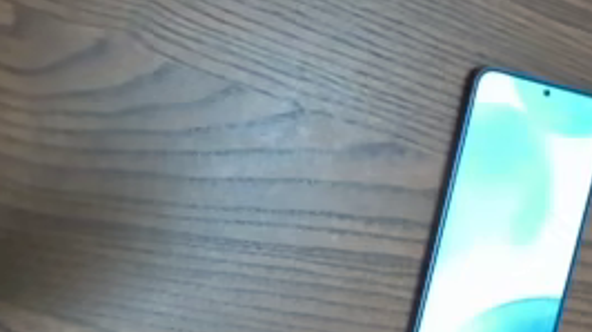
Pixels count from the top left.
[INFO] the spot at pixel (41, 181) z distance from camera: 31 cm
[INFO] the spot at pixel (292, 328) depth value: 34 cm
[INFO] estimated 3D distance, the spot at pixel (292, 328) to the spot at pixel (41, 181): 13 cm
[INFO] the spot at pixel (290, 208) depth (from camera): 34 cm
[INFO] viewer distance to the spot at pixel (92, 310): 31 cm
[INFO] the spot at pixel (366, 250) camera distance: 35 cm
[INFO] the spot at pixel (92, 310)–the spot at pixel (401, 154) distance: 16 cm
